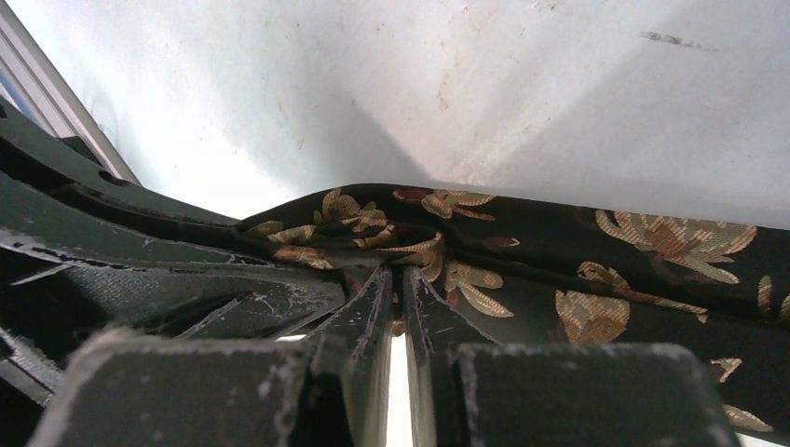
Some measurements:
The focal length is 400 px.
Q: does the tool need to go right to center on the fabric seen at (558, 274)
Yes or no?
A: yes
